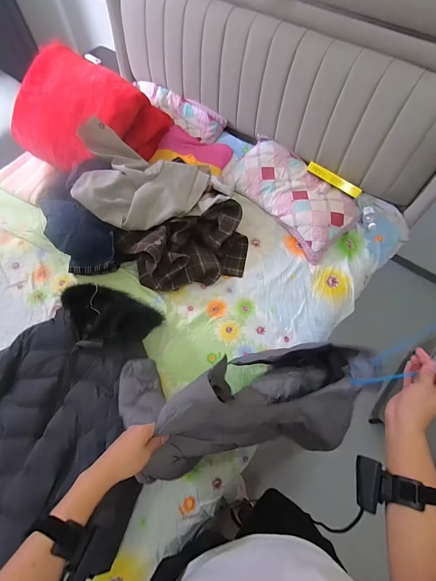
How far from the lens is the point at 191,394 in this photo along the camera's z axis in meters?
0.549

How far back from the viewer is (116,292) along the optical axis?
1204mm

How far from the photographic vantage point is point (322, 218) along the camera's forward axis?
50.32 inches

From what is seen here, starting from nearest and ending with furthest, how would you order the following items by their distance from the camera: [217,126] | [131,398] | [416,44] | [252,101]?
1. [131,398]
2. [416,44]
3. [252,101]
4. [217,126]

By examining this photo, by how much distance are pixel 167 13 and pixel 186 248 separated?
1.191m

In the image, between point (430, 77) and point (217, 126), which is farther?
point (217, 126)

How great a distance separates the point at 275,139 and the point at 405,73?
0.581 metres

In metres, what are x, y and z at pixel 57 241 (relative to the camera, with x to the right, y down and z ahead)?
(-0.678, -0.205, 1.231)

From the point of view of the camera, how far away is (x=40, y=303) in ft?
3.963

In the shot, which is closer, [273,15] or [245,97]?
[273,15]

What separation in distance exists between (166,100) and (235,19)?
0.535 meters

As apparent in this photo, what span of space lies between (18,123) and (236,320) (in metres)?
1.417

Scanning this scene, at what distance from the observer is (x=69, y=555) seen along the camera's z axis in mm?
376

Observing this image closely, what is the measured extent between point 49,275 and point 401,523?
1.355m

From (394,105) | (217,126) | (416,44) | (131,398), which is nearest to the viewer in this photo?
(131,398)

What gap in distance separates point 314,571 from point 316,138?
1528 mm

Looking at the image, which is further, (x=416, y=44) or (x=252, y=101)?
(x=252, y=101)

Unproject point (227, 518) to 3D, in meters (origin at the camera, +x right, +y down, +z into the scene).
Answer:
(0.041, 0.957, 1.226)

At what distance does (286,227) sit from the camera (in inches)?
52.63

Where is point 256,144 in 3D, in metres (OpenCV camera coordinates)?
(0.207, -0.795, 1.588)

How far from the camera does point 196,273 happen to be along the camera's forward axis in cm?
120.7

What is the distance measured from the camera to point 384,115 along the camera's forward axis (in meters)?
1.193

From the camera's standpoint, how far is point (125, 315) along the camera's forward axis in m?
1.064
